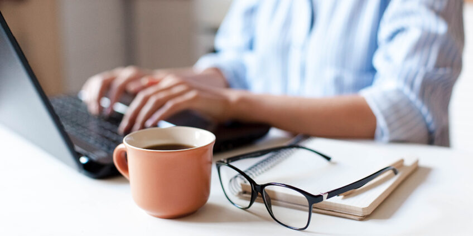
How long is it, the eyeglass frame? ~6.6 in.
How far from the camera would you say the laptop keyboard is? ~34.4 in.
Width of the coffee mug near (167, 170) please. ~3.4 in.
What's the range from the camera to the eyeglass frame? ~22.7 in.
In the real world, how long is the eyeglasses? ~6.7 in.
